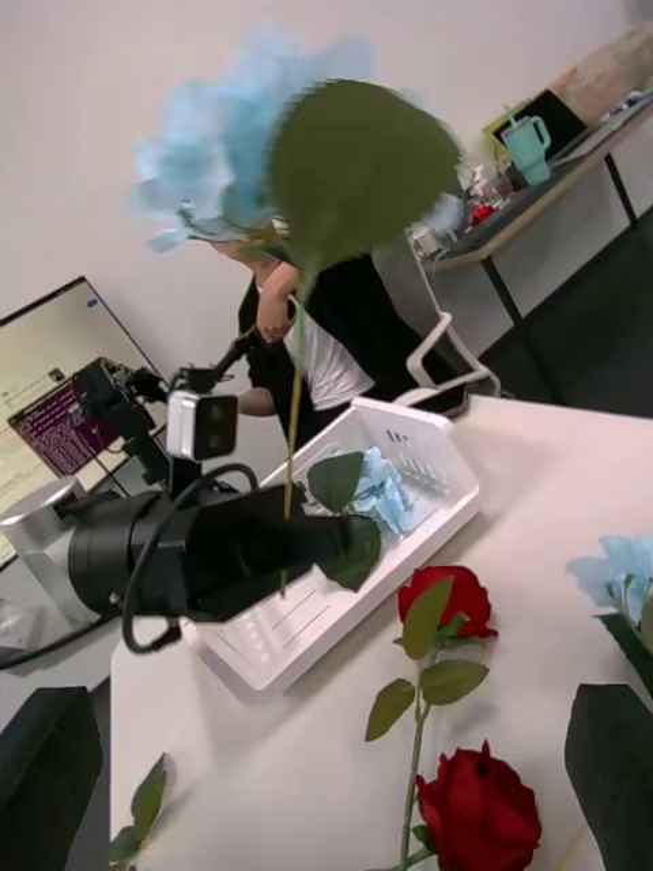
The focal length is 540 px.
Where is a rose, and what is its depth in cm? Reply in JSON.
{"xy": [472, 809], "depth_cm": 32.4}
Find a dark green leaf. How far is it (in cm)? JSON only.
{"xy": [391, 702], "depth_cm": 42.7}
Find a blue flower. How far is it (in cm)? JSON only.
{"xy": [606, 581], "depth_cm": 35.9}
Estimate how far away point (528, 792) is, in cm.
33.6
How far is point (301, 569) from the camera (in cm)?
31.9
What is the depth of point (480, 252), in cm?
172.5
